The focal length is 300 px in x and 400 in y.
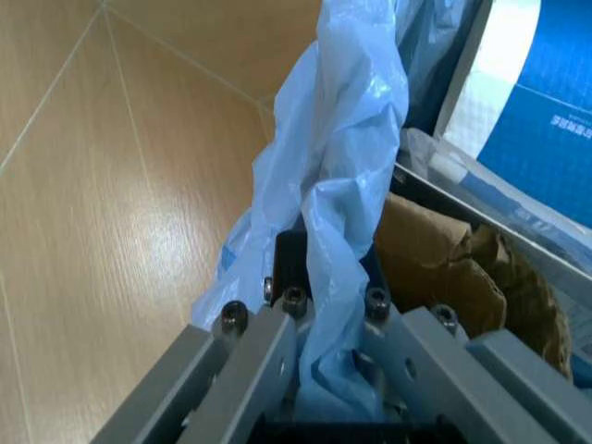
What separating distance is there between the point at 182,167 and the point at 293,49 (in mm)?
187

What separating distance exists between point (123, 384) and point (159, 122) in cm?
20.7

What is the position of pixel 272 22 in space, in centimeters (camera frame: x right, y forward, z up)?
(-3.0, 39.8, 19.9)

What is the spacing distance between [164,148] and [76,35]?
0.138 m

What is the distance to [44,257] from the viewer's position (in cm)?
28.9

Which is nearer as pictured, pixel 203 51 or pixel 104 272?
pixel 104 272

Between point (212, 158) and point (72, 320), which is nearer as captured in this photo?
point (72, 320)

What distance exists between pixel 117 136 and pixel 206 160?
96mm

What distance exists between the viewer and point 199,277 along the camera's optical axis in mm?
316

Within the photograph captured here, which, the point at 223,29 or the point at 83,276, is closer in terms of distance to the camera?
the point at 83,276

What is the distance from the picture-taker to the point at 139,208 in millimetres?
317

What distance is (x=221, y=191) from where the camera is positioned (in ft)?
1.116

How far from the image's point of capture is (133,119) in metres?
0.333

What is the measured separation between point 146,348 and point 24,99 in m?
0.233

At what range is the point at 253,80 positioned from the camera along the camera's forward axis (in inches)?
14.80

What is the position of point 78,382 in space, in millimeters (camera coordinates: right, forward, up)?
(-199, 274, -109)

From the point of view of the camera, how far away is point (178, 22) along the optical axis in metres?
0.367

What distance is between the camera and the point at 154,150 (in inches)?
13.06

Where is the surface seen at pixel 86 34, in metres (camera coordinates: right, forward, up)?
(-0.236, 0.339, 0.160)

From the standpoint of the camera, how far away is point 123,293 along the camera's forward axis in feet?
0.975

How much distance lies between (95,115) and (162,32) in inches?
4.21
